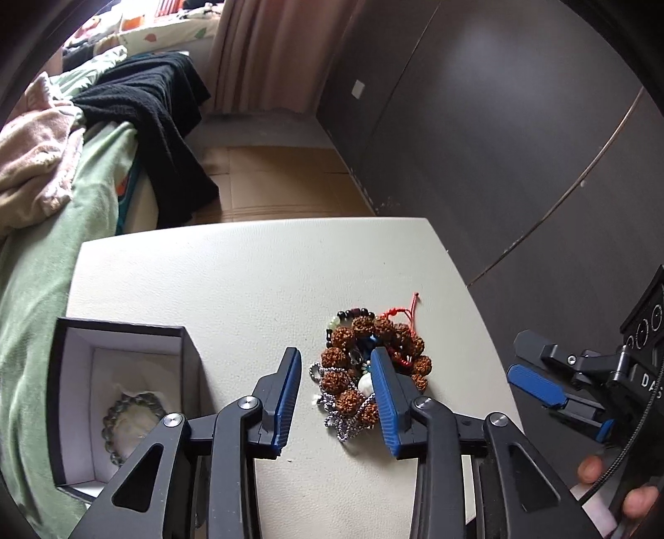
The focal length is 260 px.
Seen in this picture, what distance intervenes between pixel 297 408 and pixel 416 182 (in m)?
0.80

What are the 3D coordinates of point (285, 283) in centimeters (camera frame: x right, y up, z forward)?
(-4.3, 0.4, 22.2)

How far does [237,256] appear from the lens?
221 mm

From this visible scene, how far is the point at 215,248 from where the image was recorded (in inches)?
8.58

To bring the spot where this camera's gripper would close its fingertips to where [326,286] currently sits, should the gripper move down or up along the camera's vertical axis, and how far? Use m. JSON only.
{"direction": "up", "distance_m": 0.036}

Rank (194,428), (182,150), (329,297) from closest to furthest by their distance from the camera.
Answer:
(194,428), (329,297), (182,150)

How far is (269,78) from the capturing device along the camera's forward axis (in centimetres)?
99.6

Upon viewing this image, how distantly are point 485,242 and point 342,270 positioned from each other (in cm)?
51.8

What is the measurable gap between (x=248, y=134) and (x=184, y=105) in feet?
1.58

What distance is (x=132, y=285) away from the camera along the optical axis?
172mm

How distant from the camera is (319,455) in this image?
0.16m

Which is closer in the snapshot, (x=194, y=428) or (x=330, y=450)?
(x=194, y=428)

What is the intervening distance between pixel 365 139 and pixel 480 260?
736 mm

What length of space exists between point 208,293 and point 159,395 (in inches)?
3.67

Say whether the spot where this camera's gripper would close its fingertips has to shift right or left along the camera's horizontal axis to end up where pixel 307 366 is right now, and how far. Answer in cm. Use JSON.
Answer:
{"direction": "left", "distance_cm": 2.0}

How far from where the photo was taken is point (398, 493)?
0.15m

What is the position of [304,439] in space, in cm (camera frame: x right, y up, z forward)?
(-2.2, -11.0, 16.2)

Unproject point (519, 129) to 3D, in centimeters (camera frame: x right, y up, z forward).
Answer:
(44.4, 37.9, 40.1)

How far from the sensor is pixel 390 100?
78.0 cm

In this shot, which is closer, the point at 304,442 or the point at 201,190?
the point at 304,442

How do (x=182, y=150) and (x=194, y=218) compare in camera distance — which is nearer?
(x=182, y=150)

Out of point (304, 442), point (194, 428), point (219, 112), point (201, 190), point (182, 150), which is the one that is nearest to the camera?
point (194, 428)

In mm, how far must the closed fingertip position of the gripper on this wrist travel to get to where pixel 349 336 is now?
55

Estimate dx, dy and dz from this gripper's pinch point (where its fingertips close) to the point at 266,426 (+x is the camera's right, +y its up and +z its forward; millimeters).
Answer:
(-21, -8, -61)

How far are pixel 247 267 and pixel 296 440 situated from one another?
15.0 centimetres

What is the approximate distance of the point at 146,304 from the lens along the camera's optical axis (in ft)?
0.56

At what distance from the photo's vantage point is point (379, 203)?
3.179 ft
